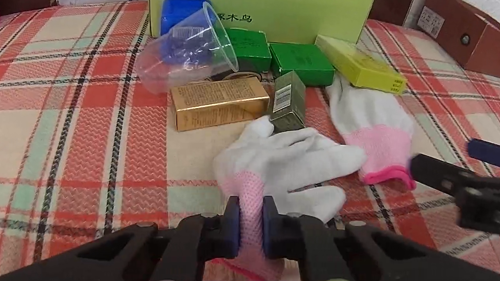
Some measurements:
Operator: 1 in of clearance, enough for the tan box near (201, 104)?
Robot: no
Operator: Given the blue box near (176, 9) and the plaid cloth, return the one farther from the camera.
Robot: blue box
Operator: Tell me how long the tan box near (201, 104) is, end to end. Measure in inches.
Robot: 3.2
